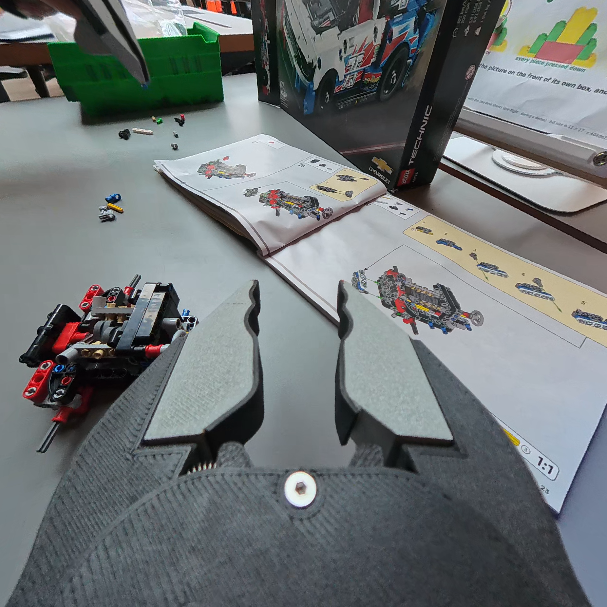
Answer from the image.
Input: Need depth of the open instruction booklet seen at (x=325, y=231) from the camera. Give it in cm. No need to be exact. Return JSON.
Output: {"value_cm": 28}
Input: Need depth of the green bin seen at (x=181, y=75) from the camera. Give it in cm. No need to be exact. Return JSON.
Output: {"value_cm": 52}
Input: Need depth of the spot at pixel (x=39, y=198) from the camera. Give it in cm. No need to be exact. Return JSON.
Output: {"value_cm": 32}
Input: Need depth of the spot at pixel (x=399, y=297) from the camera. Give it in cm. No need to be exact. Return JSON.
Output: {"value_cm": 23}
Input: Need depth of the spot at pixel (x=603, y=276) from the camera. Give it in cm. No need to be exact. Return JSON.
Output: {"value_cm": 25}
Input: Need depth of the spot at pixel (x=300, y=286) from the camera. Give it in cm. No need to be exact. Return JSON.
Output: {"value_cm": 23}
